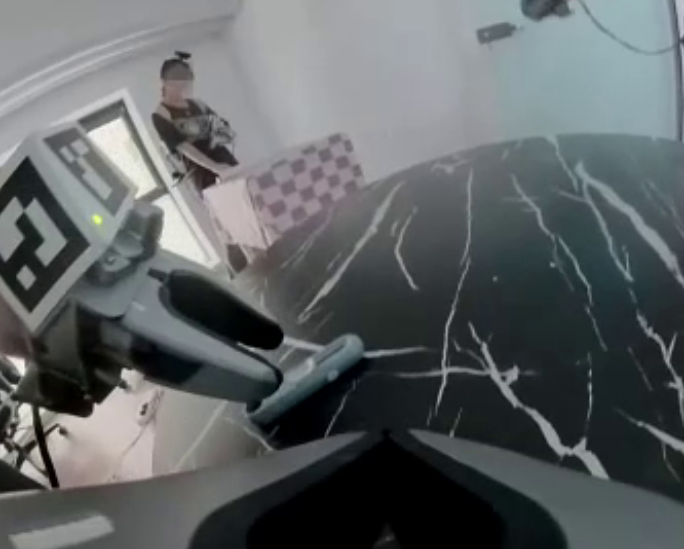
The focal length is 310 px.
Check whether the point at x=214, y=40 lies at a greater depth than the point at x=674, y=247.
yes
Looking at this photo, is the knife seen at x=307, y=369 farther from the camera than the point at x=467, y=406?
yes
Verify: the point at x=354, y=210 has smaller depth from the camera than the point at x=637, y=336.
no
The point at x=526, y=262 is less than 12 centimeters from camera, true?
no
